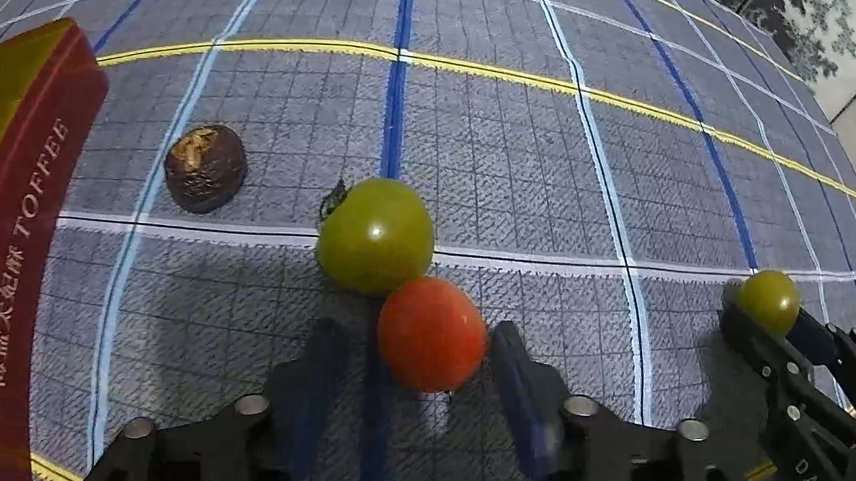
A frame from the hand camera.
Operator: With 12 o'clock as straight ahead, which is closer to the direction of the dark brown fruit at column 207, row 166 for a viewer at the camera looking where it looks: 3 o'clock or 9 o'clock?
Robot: 9 o'clock
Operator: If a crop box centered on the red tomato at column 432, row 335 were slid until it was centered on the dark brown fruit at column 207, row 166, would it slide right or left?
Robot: left
